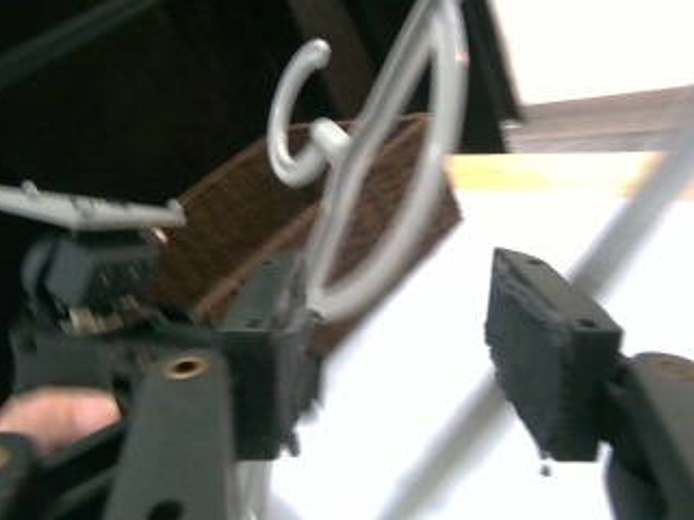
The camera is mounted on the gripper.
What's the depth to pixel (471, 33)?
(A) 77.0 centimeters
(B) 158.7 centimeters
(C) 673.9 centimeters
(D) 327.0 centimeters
B
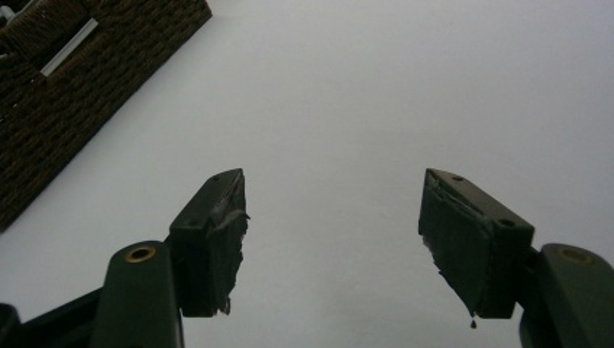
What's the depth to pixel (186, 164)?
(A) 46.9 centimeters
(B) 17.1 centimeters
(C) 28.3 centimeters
C
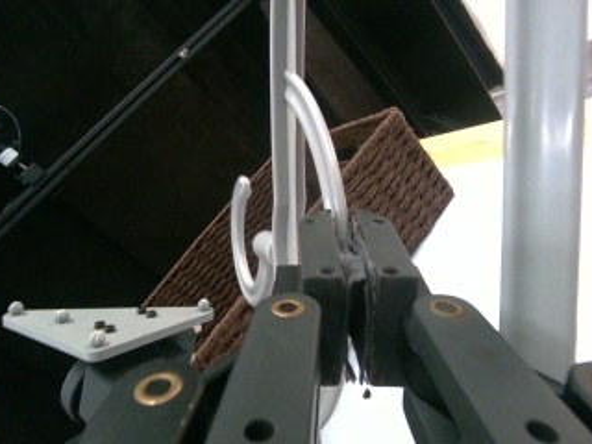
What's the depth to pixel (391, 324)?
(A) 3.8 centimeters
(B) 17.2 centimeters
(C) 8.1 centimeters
C
